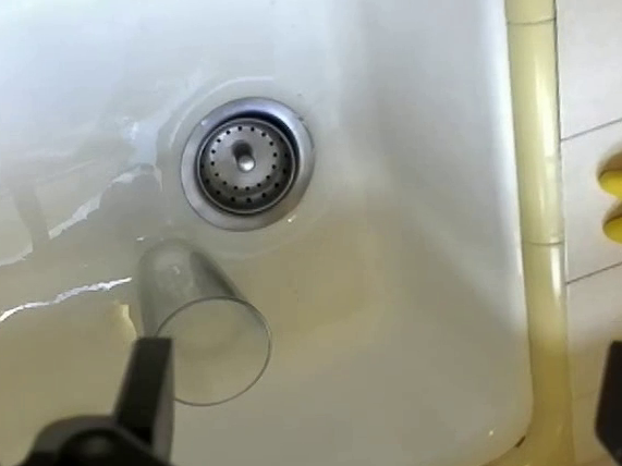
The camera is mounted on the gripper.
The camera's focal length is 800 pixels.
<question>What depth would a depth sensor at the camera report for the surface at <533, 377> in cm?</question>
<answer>approx. 62.9cm</answer>
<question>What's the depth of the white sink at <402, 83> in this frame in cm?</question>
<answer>approx. 60.2cm</answer>
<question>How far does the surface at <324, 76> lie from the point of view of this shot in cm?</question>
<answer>approx. 64.3cm</answer>
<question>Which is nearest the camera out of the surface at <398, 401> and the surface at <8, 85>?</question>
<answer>the surface at <8, 85></answer>
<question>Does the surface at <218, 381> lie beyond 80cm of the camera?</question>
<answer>no</answer>
